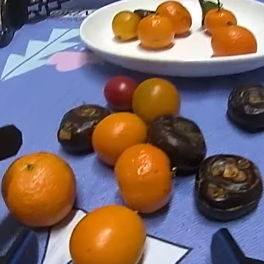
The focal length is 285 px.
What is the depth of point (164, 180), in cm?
14.8
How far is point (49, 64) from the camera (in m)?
0.335
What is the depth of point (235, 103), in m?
0.199
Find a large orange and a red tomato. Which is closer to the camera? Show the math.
Large orange: at (38, 189), depth: about 14.8 cm
Red tomato: at (118, 90), depth: about 22.5 cm
Depths: 14.8 < 22.5
Closer to the camera: large orange
